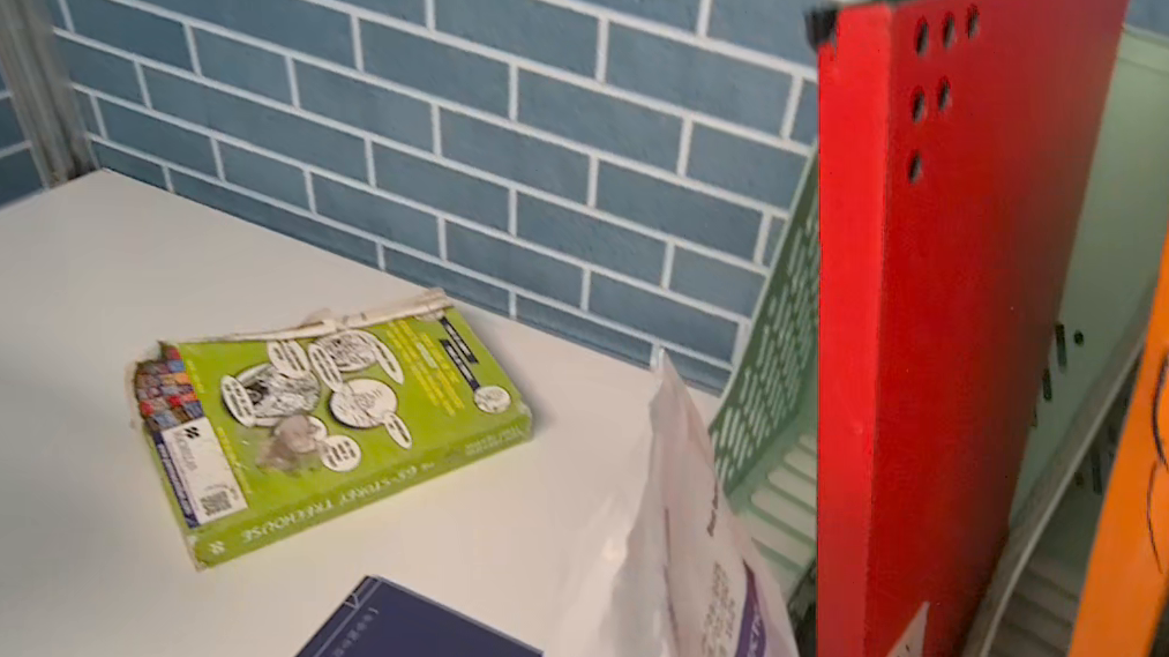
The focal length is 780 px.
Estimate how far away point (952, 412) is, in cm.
29.7
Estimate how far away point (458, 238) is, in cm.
62.4
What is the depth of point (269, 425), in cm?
44.5
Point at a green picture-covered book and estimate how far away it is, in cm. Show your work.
Pixel: (308, 419)
Edges: (158, 466), (476, 337)
Apparent size = sqrt((476 - 158)^2 + (466 - 337)^2) = 343 px
True size: about 19.9 cm
Depth = focal length * true size / apparent size = 780 * 19.9 / 343 = 45.3 cm
